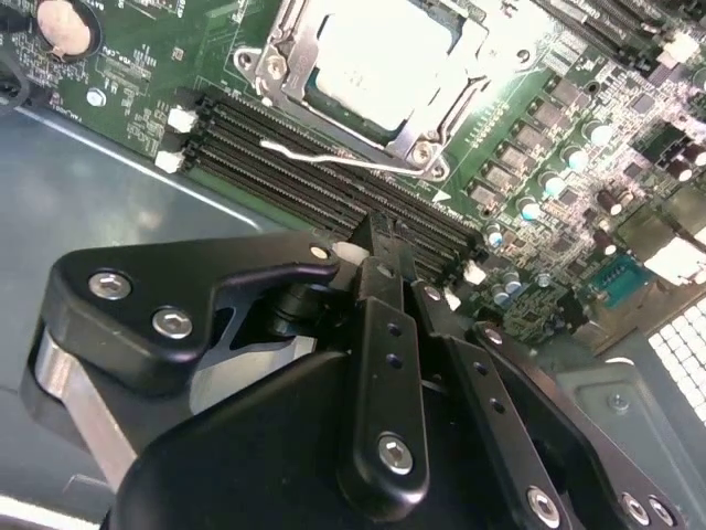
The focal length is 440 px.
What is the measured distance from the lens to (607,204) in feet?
0.630

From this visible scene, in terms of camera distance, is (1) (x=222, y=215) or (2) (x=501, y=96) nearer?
(2) (x=501, y=96)

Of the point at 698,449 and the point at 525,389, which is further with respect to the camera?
the point at 698,449

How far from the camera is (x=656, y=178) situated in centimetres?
19.2

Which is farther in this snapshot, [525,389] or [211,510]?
[525,389]

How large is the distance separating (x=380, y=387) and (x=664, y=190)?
18.9cm

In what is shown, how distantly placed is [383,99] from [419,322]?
4.00 inches

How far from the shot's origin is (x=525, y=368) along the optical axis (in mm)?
108

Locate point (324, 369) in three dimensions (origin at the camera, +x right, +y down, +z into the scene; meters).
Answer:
(-0.005, 0.020, 0.082)

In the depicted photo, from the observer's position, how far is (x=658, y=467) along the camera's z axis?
15.7 centimetres

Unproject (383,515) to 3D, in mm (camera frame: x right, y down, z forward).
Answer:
(4, 34, 59)

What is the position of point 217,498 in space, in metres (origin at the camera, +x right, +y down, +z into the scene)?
(-0.016, 0.029, 0.053)

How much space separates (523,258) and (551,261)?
0.014 metres

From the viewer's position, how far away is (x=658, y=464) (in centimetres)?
15.8

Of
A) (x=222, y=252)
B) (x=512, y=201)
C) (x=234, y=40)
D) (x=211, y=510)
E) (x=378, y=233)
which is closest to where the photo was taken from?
(x=211, y=510)

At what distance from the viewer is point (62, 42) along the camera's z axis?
0.560ft

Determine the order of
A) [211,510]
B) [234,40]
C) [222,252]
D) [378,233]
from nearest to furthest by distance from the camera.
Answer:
[211,510] < [222,252] < [378,233] < [234,40]

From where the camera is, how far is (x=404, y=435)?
0.066 metres

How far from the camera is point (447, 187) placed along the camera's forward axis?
201mm

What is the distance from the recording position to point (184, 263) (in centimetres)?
8.4

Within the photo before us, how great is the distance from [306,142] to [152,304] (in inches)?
5.32

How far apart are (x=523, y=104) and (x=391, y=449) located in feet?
0.526

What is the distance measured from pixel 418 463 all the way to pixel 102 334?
0.165 ft
